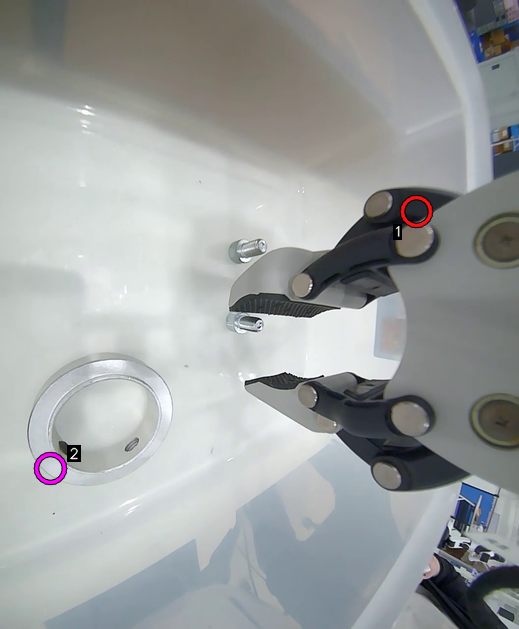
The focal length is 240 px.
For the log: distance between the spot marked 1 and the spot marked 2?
14.1cm
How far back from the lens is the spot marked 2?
7.9cm
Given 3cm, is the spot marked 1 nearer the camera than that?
no
